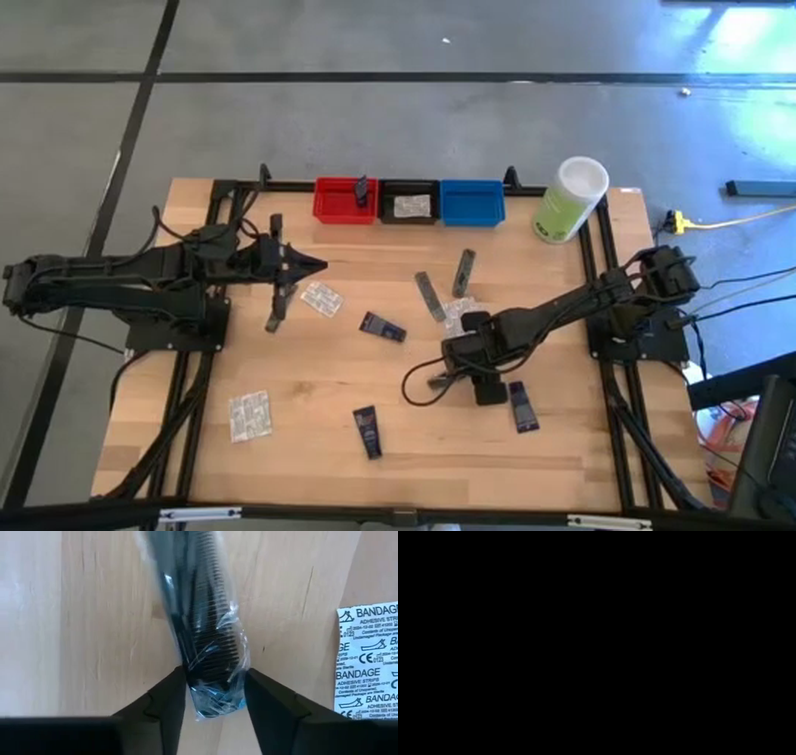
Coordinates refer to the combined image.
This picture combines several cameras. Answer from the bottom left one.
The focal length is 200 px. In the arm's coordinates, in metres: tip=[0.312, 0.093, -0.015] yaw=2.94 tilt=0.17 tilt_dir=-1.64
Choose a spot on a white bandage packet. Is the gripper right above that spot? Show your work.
White bandage packet: pixel (367, 656)
Spot straight below the gripper: (217, 675)
Error right in the picture: about 0.079 m
Error up in the picture: about 0.011 m
Picture right, in the arm's axes = (cos(yaw), sin(yaw)) = (cos(2.94), sin(2.94)) = (-0.980, 0.200)
Picture up, in the arm's axes = (-sin(yaw), cos(yaw)) = (-0.200, -0.980)
Move = error right * picture right + error up * picture up = 0.079 * (-0.980, 0.200) + 0.011 * (-0.200, -0.980) = (-0.080, 0.005) m
Target = tip + move = (0.312, 0.093) + (-0.080, 0.005) = (0.232, 0.098) m
Distance to move = sqrt((-0.080)^2 + 0.005^2) = 0.080 m
Lined up (within 0.02 m)? 0.080 >= 0.02, so no
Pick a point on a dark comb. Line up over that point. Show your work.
Dark comb: pixel (208, 637)
Spot straight below the gripper: (217, 675)
Error right in the picture: about -0.006 m
Error up in the picture: about 0.022 m
Picture right, in the arm's axes = (cos(yaw), sin(yaw)) = (cos(2.94), sin(2.94)) = (-0.980, 0.200)
Picture up, in the arm's axes = (-sin(yaw), cos(yaw)) = (-0.200, -0.980)
Move = error right * picture right + error up * picture up = -0.006 * (-0.980, 0.200) + 0.022 * (-0.200, -0.980) = (0.001, -0.023) m
Target = tip + move = (0.312, 0.093) + (0.001, -0.023) = (0.313, 0.070) m
Distance to move = sqrt(0.001^2 + (-0.023)^2) = 0.023 m
Lined up already (within 0.02 m)? 0.023 >= 0.02, so no
